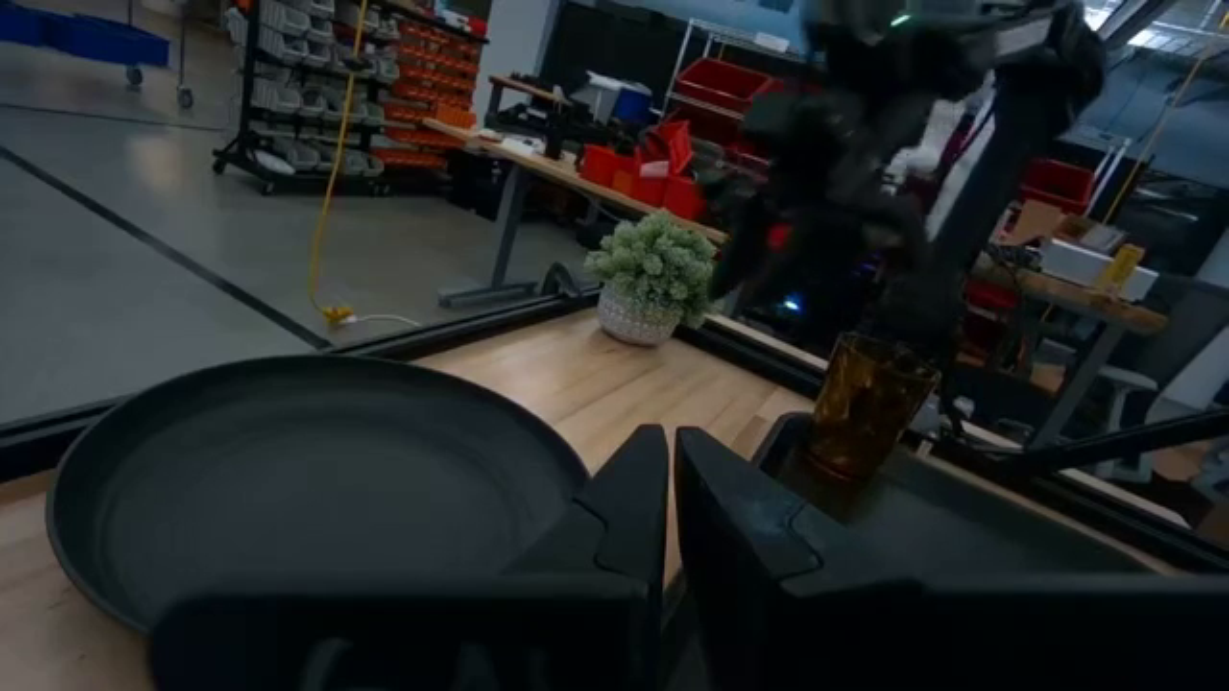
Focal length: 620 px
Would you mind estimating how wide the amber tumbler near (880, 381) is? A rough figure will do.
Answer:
7 cm.
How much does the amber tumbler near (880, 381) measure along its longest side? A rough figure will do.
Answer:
13 cm.
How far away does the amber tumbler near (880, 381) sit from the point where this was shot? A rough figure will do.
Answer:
51 cm.
